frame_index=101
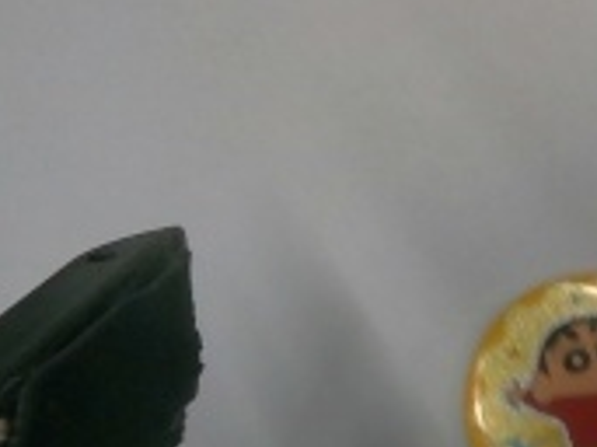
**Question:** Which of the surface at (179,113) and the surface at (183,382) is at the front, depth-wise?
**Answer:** surface at (183,382)

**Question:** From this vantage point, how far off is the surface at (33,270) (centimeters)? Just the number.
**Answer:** 15.7

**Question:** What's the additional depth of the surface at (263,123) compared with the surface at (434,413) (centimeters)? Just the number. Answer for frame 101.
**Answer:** 3.6

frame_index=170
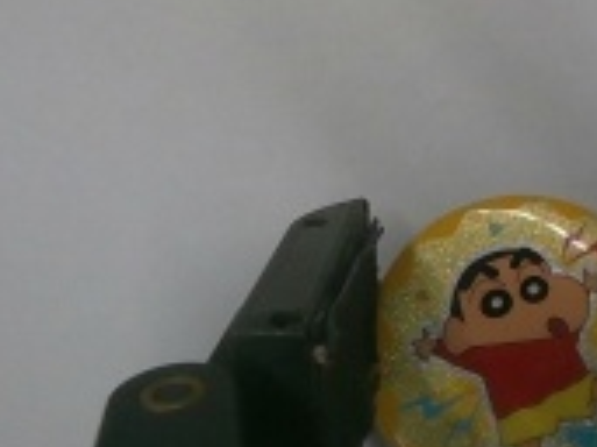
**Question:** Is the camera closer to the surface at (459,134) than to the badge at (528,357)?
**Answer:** Nope.

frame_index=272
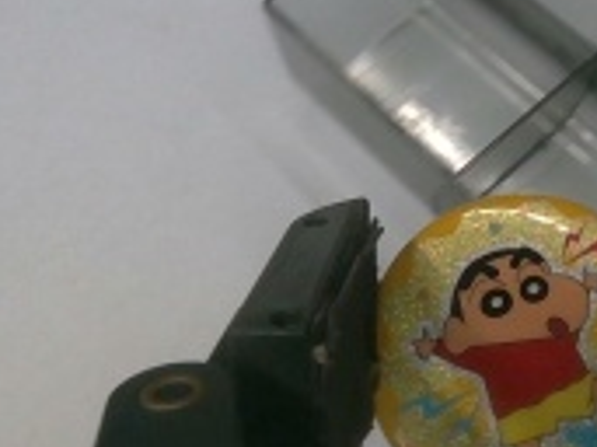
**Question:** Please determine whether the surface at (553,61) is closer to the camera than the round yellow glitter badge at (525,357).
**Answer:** Nope.

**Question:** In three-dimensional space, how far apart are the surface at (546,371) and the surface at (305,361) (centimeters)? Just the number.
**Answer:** 2.9

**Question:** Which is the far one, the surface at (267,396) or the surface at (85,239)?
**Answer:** surface at (85,239)

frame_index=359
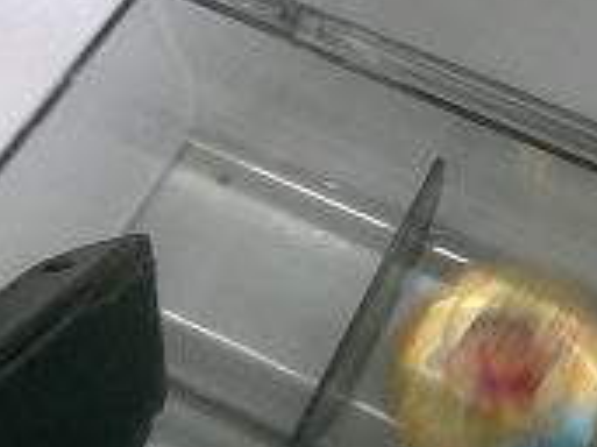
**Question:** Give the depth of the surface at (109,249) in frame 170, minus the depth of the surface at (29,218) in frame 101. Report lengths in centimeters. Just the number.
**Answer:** -3.7

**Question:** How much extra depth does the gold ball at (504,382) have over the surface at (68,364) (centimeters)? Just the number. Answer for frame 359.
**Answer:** 7.1

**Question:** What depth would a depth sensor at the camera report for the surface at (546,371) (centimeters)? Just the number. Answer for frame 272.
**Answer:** 8.1

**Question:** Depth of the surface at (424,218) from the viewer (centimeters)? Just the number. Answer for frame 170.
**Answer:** 11.8

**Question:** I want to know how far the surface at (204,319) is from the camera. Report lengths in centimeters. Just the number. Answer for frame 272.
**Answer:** 21.0

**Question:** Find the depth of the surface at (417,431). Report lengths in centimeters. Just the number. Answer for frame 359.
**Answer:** 14.5

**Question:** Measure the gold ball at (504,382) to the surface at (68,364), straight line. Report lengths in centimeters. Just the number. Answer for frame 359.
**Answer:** 9.5

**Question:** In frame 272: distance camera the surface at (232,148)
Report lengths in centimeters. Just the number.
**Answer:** 22.9

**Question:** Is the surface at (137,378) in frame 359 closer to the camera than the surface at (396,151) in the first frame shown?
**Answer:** Yep.

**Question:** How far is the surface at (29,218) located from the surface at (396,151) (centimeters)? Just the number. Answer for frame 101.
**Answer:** 7.4

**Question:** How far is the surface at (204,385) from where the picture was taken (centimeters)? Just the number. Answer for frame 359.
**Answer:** 15.8

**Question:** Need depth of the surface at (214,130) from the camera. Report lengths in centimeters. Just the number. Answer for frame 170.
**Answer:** 13.0

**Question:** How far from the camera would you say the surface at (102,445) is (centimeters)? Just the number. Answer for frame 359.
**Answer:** 7.9

